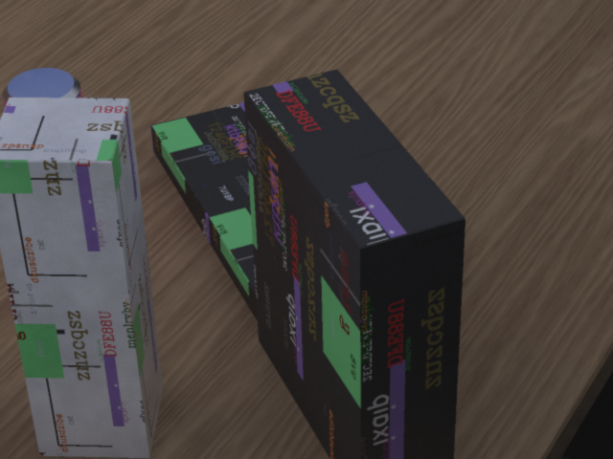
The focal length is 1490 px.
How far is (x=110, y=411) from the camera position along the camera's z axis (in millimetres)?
894

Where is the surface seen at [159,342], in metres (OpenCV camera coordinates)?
(-0.099, 0.076, 1.003)

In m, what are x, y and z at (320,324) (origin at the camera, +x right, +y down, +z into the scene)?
(0.008, 0.055, 0.858)

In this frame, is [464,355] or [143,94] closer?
[464,355]

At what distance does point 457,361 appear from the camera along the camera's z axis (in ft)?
2.749

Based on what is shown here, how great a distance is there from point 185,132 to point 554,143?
0.952 ft

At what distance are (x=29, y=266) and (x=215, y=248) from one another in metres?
0.262

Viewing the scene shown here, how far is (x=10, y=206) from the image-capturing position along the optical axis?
804 mm

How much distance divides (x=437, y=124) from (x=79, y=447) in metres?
0.438

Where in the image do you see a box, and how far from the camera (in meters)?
(79, 274), 0.830 meters

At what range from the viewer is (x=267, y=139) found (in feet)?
2.822

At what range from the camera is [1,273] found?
3.500ft

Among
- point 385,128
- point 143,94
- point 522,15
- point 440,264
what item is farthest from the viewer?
point 522,15

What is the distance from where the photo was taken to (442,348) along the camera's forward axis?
82.7 centimetres

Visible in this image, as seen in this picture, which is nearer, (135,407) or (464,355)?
(135,407)

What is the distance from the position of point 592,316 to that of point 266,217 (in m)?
0.252

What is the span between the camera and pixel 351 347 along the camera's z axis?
0.814 metres

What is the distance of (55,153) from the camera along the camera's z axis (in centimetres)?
78.9
